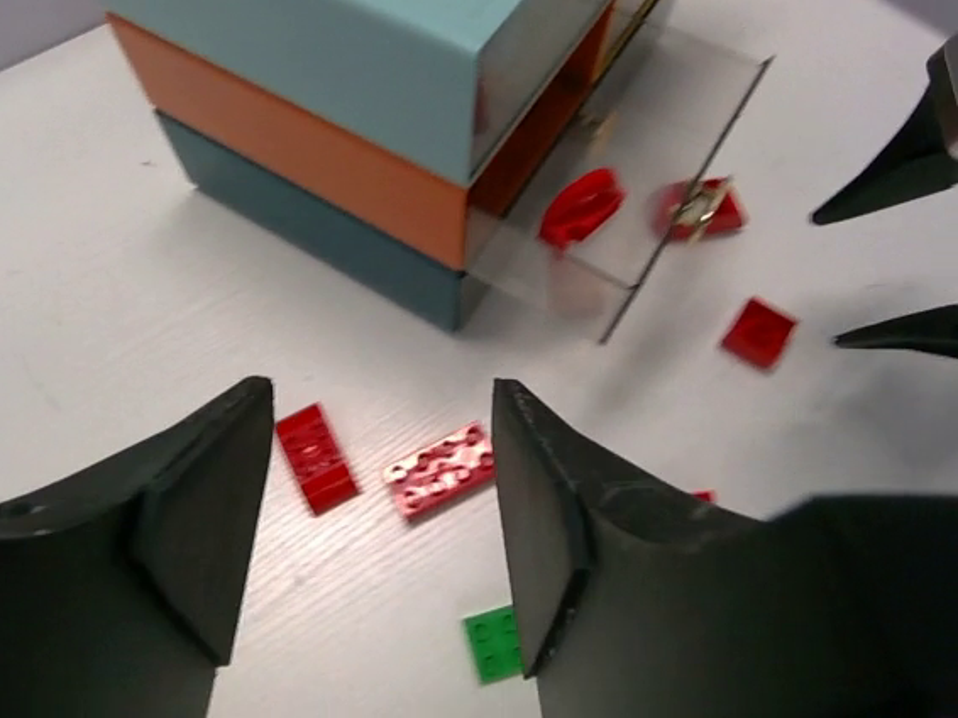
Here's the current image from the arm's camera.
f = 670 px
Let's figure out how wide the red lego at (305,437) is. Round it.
0.03 m.
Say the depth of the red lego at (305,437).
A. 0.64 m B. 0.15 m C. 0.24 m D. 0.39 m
D.
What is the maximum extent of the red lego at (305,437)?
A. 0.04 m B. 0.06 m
B.
